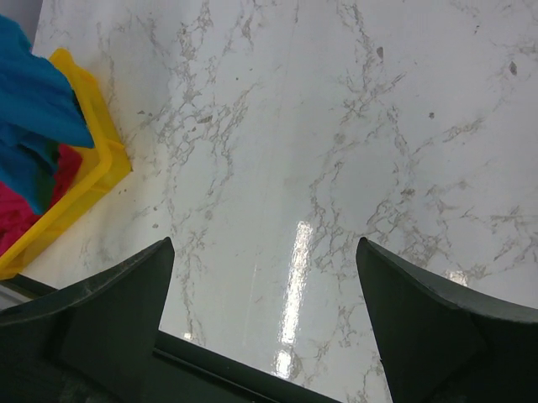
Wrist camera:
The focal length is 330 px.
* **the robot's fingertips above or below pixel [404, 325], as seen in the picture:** above
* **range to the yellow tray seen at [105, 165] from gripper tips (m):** 0.379
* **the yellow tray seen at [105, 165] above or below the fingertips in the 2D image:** above
